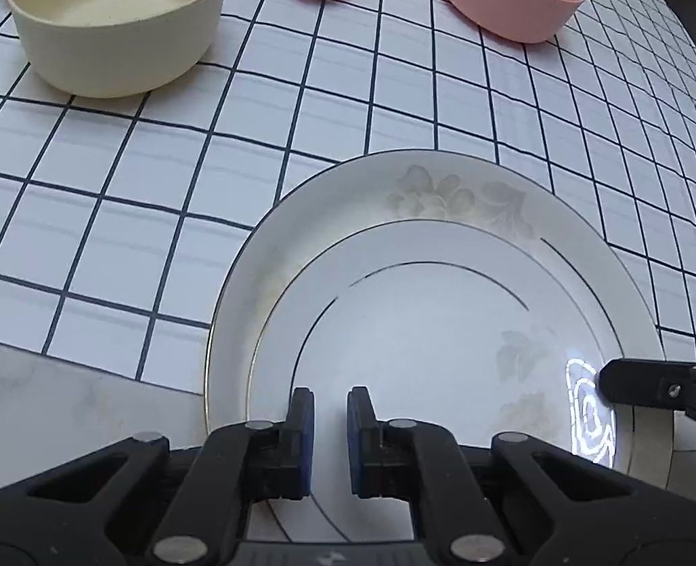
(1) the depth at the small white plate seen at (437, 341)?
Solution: 197mm
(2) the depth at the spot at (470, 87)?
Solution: 300mm
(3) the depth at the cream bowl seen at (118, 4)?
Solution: 246mm
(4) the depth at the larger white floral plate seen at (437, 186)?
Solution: 214mm
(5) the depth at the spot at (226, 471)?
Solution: 82mm
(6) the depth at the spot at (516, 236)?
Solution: 221mm
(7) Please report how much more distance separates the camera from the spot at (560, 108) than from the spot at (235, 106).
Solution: 81mm
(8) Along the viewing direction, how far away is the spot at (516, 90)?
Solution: 316mm
